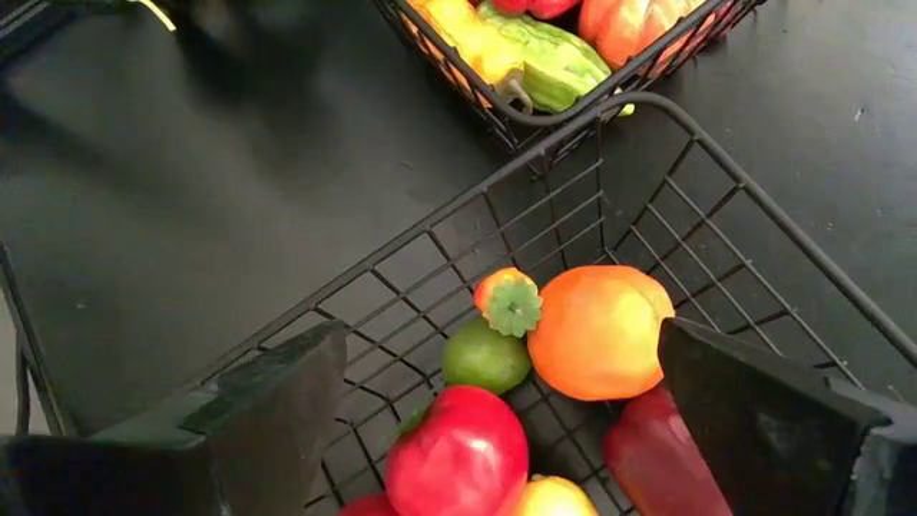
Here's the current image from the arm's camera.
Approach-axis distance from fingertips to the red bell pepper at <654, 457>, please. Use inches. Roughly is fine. About 3 inches
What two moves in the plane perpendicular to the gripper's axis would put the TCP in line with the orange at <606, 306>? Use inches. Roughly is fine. 2 inches to the right / 2 inches down
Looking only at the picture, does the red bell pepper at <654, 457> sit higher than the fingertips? No
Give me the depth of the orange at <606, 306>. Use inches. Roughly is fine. About 9 inches
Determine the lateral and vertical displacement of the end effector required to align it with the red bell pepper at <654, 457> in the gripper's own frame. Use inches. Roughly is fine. 3 inches to the right / 4 inches down
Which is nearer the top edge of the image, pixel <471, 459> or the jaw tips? The jaw tips
